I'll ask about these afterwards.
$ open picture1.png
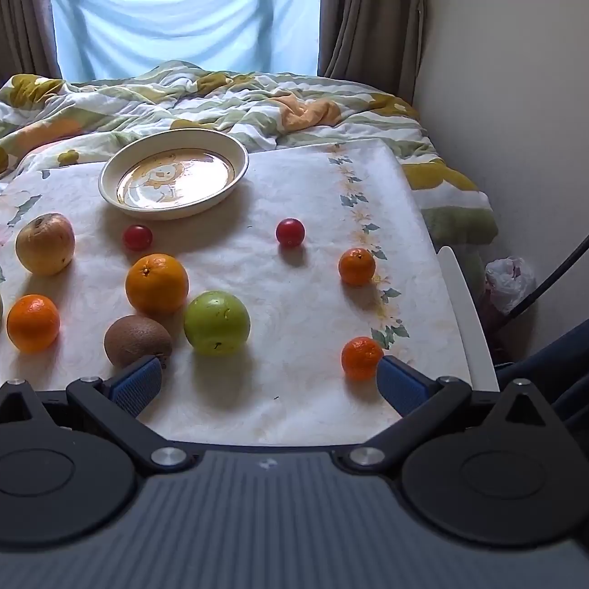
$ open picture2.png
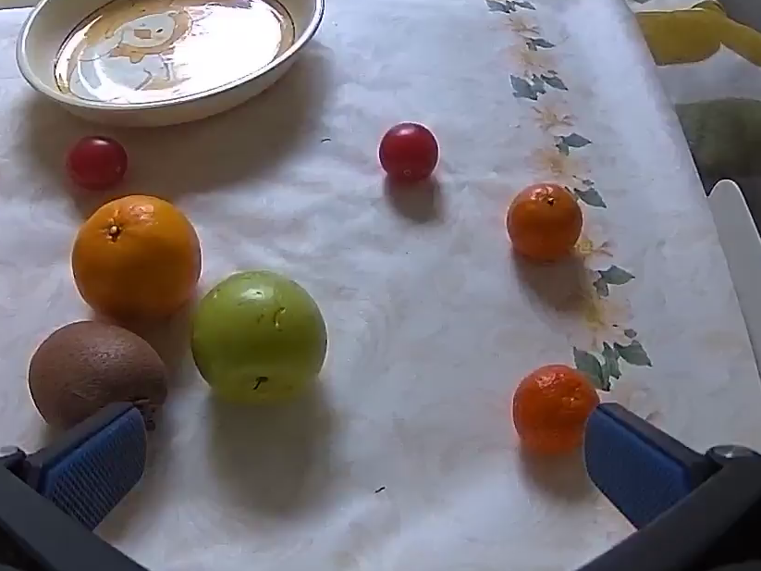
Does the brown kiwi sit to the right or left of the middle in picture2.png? left
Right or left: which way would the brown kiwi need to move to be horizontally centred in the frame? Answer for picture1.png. right
